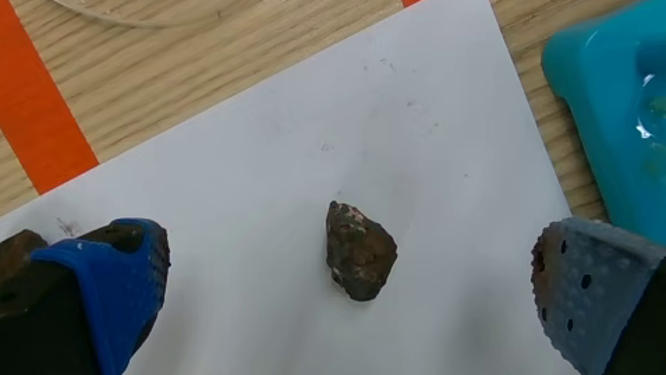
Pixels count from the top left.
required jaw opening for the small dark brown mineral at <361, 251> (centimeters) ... 1.8
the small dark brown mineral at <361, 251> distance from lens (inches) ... 5.7
